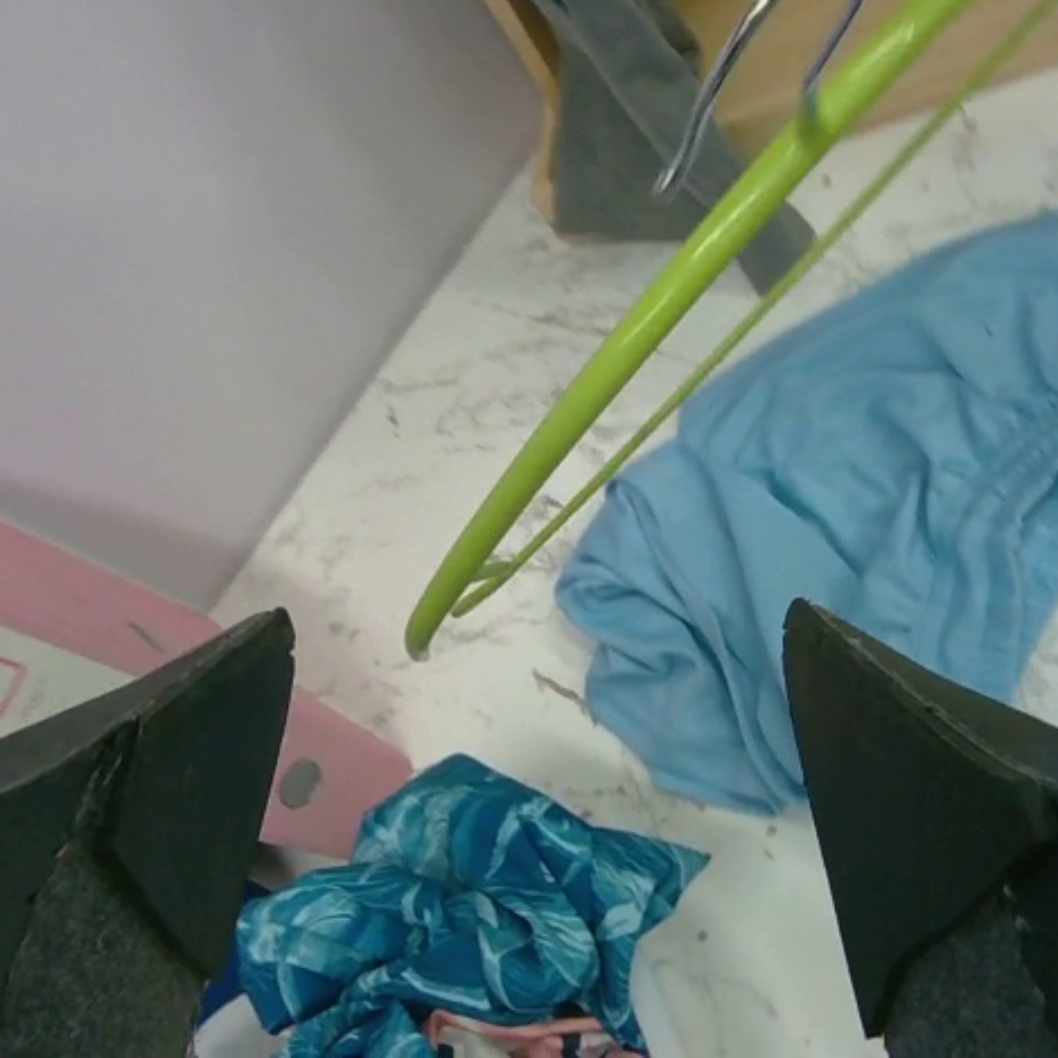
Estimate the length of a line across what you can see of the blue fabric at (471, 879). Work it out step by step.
True size ≈ 10.6 cm
Endpoints: (471, 759), (471, 1016)
Size in pixels = 1016 − 759 = 257 px
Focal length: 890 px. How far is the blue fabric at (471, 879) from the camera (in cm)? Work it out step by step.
Depth = focal length × true size / size in pixels = 890 × 10.6 / 257 = 36.7 cm
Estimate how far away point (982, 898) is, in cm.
8.1
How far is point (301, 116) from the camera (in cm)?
70.1
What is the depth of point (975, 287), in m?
0.50
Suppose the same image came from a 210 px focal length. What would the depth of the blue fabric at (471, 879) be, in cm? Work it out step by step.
Depth = focal length × true size / size in pixels = 210 × 10.6 / 257 = 8.7 cm
